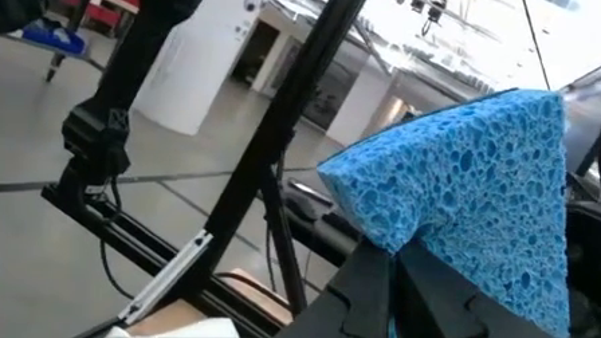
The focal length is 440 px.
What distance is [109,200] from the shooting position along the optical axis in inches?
30.62

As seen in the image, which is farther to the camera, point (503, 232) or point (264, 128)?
point (264, 128)

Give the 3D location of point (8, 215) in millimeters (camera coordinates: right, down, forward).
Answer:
(-1353, 219, 2190)

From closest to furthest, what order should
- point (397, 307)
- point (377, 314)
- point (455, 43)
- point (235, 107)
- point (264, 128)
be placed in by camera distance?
point (377, 314) → point (397, 307) → point (264, 128) → point (455, 43) → point (235, 107)

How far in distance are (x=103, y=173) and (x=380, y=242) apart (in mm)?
711

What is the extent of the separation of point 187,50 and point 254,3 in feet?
2.510

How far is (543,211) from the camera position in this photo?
0.361 feet

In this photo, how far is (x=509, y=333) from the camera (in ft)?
0.188

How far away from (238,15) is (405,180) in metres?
4.373

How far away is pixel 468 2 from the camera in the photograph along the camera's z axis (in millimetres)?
4350

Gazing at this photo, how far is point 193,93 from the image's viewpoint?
4.399 meters

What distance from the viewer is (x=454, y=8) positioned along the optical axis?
14.411 ft

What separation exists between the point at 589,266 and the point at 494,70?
186.28 inches

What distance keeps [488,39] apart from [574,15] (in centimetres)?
98.4

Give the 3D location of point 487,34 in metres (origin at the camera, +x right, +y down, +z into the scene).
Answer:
(1.940, -1.397, 4.358)

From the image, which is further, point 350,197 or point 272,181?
point 272,181

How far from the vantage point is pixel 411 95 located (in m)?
4.733

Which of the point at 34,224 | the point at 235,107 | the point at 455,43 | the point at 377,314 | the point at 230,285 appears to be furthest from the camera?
the point at 235,107

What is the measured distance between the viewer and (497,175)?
0.344 feet

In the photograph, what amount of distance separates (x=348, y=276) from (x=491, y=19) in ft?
16.176

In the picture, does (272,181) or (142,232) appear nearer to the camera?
(272,181)

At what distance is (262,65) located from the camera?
206.35 inches

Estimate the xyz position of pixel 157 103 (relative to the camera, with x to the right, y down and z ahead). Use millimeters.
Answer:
(-1355, -622, 4391)
